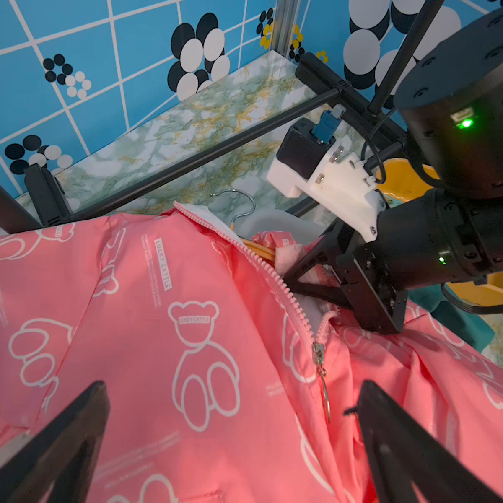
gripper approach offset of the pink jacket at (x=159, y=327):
82 millimeters.
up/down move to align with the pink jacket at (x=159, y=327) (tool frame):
50 millimeters down.
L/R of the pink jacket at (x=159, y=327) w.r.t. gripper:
Left.
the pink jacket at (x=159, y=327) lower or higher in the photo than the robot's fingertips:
Higher.
